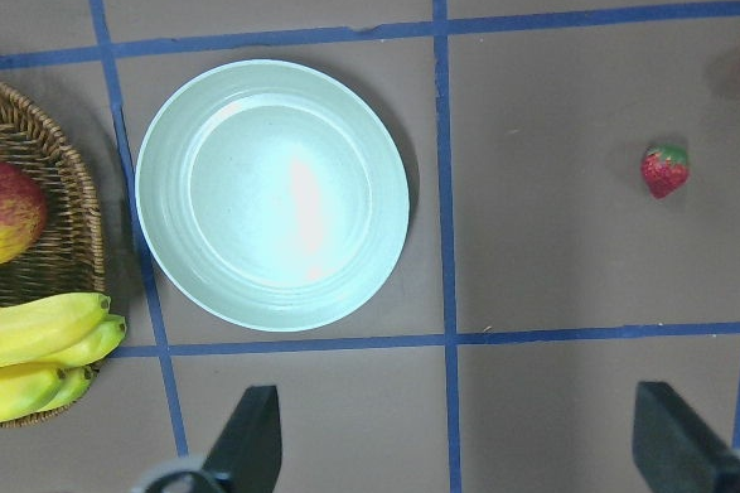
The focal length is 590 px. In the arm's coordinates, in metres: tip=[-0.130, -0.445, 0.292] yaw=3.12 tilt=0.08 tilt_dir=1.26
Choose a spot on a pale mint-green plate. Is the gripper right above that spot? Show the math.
Pale mint-green plate: at (272, 192)
Spot straight below the gripper: (446, 195)
Gap right in the picture ≈ -0.128 m
Gap up in the picture ≈ 0.005 m
Picture right, in the arm's axes = (cos(yaw), sin(yaw)) = (cos(3.12), sin(3.12)) = (-1.000, 0.022)
Picture up, in the arm's axes = (-sin(yaw), cos(yaw)) = (-0.022, -1.000)
Move = gap right × picture right + gap up × picture up = -0.128 × (-1.000, 0.022) + 0.005 × (-0.022, -1.000) = (0.128, -0.008) m
New position = tip + move = (-0.130, -0.445) + (0.128, -0.008) = (-0.002, -0.453) m
Length of the move = √(0.128² + (-0.008)²) = 0.128 m
Lined up (within 0.02 m)? 0.128 ≥ 0.02, so no
